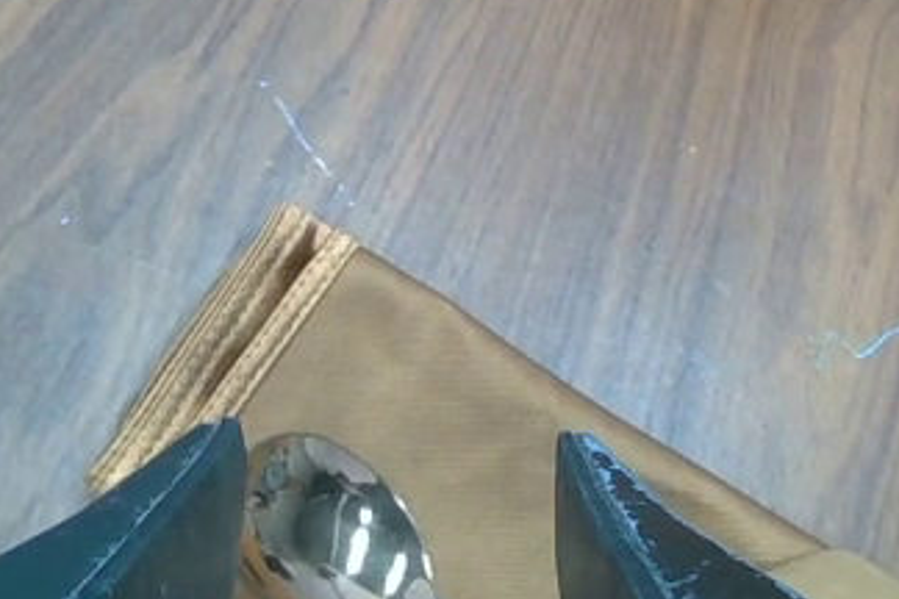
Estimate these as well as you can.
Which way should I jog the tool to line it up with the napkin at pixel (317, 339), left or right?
left

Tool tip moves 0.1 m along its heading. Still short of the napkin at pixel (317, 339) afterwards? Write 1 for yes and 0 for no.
0

